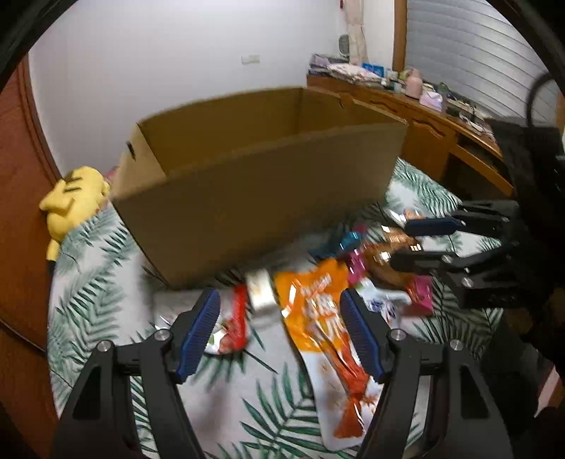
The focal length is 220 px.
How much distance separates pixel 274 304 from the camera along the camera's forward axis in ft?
0.589

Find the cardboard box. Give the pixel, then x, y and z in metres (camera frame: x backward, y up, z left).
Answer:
(261,184), at (-0.160, 0.038, 0.015)

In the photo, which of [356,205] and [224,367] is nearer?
[224,367]

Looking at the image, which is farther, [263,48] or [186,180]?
[263,48]

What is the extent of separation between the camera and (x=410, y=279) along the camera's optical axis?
0.180m

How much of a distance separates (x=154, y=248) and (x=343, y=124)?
12.04 inches

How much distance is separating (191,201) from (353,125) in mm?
263

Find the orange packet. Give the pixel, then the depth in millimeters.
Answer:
(317,314), 165 millimeters

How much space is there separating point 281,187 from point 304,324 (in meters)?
0.113

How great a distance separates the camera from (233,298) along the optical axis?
19.0 cm

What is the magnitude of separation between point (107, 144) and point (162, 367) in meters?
2.067

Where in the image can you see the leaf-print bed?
[88,282]

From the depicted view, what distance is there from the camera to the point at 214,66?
1.364 m

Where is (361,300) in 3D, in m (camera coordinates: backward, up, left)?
(-0.099, -0.033, -0.040)

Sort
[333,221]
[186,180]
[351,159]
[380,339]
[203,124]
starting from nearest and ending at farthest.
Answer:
1. [380,339]
2. [186,180]
3. [351,159]
4. [333,221]
5. [203,124]

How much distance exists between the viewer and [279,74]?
1.676m

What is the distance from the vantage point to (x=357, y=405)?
11.6 centimetres

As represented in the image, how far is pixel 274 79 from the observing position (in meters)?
1.702

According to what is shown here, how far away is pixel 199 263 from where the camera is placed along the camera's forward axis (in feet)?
0.611

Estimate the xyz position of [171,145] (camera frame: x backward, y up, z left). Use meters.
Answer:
(-0.299, 0.145, 0.179)
